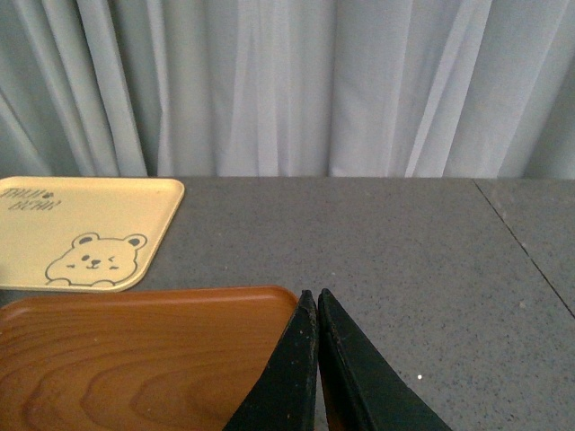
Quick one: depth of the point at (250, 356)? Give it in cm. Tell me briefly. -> The camera sees the point at (250, 356) at a depth of 33 centimeters.
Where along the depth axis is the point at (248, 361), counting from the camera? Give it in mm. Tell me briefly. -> The point at (248, 361) lies at roughly 321 millimeters from the camera.
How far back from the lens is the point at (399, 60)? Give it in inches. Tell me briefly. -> In camera coordinates, the point at (399, 60) has a depth of 18 inches.
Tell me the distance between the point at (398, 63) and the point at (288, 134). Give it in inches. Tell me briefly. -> From the point at (398, 63) to the point at (288, 134) it is 7 inches.
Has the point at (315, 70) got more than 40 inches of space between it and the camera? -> No
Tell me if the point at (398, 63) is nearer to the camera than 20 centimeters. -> No
